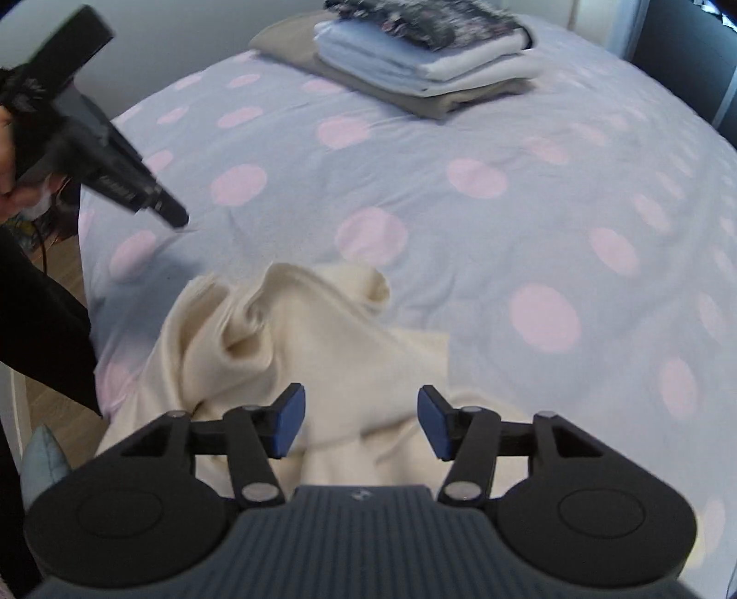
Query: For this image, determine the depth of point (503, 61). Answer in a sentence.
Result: It's 39.2 cm away.
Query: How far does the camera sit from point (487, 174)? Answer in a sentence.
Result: That's 34.4 cm.
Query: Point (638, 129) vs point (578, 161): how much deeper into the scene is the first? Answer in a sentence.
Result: I'd say 6.0 cm.
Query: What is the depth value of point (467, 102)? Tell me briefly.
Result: 42.3 cm from the camera.
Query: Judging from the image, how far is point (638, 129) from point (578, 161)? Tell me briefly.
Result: Looks like 27.4 cm.
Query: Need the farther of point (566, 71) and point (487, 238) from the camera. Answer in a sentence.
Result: Point (566, 71) is further.
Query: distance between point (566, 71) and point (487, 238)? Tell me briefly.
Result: About 62.2 cm, straight-line.
